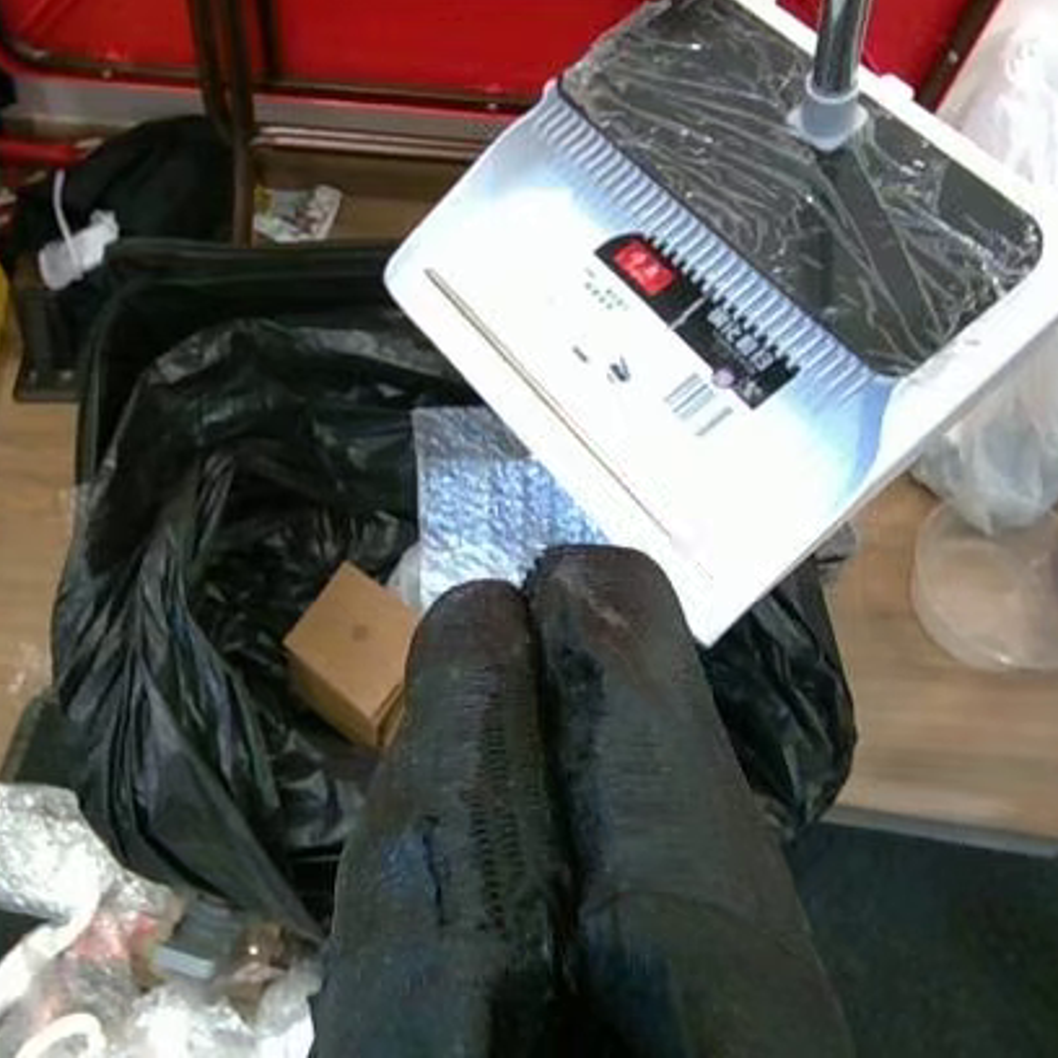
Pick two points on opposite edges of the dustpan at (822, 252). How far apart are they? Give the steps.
True span ≈ 25.2 cm
Endpoints: (613, 30), (968, 408)
Apparent span = √((968 - 613)² + (408 - 30)²) = 519 px
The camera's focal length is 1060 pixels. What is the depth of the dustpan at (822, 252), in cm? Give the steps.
Depth = focal length · true span / apparent span = 1060 · 25.2 / 519 = 51.5 cm
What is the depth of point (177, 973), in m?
0.707
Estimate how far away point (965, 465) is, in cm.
98.7
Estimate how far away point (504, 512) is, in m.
0.749
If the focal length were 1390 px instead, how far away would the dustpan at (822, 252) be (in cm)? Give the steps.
Depth = focal length · true span / apparent span = 1390 · 25.2 / 519 = 67.5 cm
